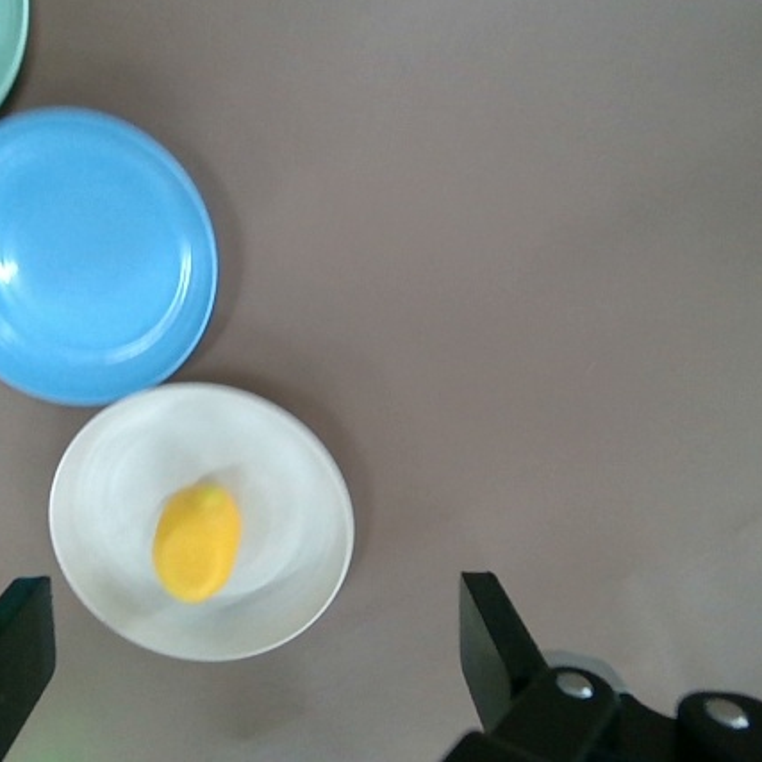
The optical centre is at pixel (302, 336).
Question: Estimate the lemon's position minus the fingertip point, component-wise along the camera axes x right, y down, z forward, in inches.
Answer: -2.3, 2.6, 12.1

